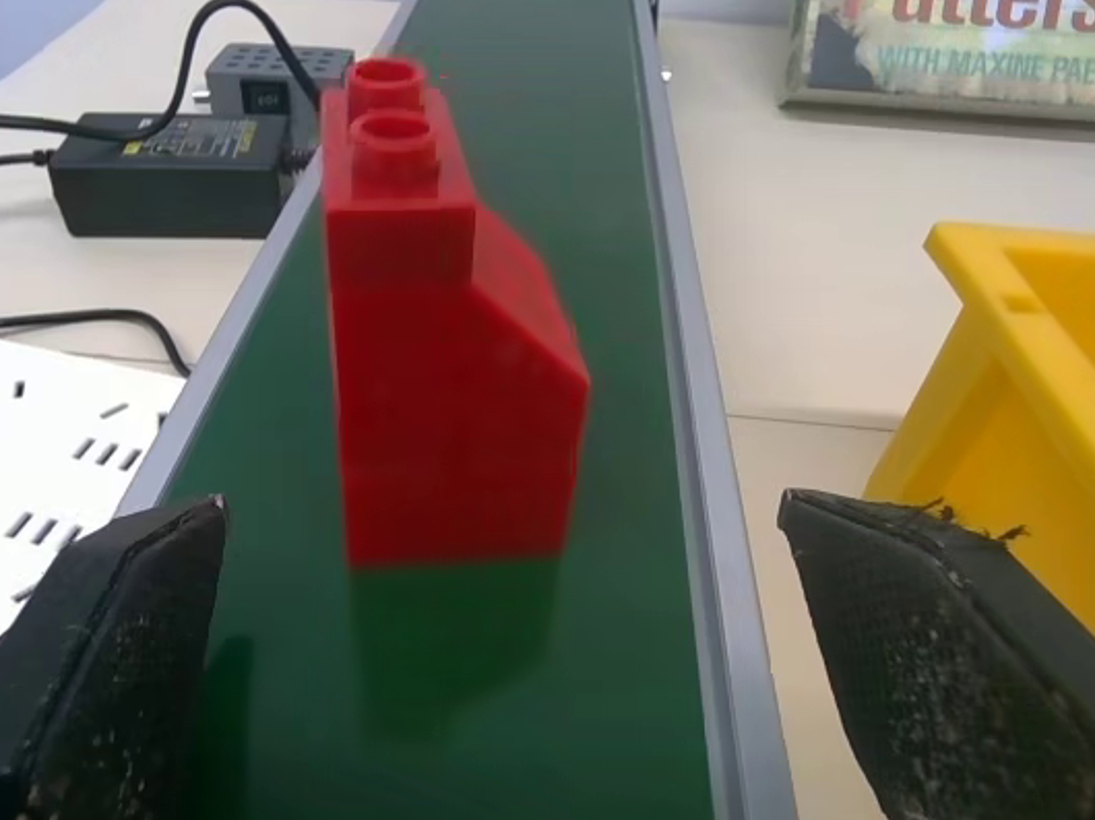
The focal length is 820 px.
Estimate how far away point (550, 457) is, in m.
0.109
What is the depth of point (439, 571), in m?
0.119
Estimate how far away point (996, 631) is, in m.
0.065
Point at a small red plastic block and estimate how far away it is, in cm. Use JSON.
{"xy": [443, 317], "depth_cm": 9.6}
